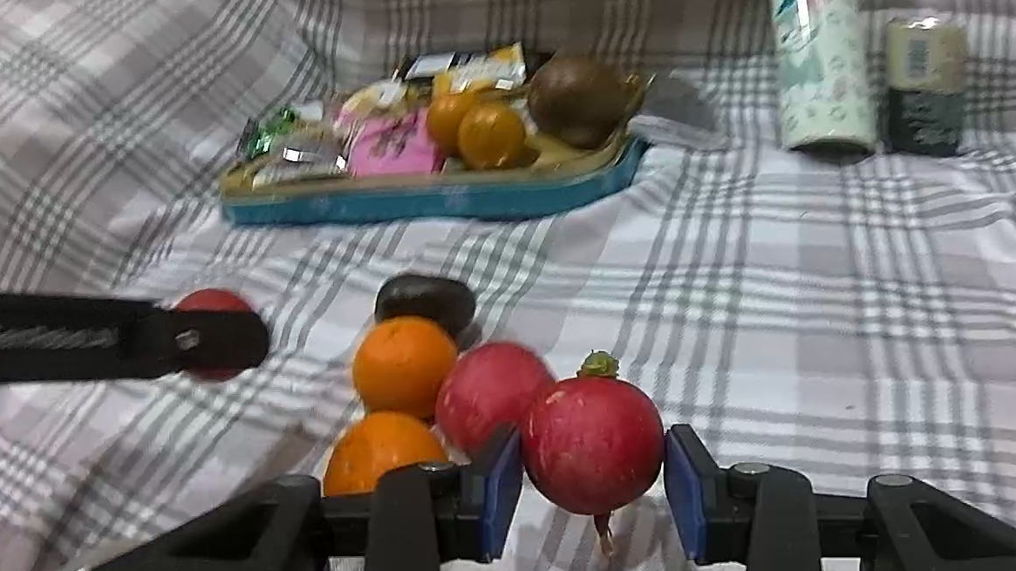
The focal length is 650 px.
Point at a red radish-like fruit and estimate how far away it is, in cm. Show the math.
Pixel: (593, 437)
Edge pixels: (549, 500), (646, 395)
Span in pixels = √((646 − 549)² + (500 − 395)²) = 143 px
Actual span ≈ 2.9 cm
Depth = focal length × actual span ÷ span in pixels = 650 × 2.9 ÷ 143 = 13.2 cm
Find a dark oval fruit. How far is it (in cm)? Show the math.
Pixel: (422, 301)
Edge pixels: (378, 291), (474, 317)
Span in pixels = √((474 − 378)² + (317 − 291)²) = 99 px
Actual span ≈ 4.1 cm
Depth = focal length × actual span ÷ span in pixels = 650 × 4.1 ÷ 99 = 26.9 cm
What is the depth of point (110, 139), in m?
0.38
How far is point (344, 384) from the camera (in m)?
0.26
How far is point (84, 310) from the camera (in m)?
0.11
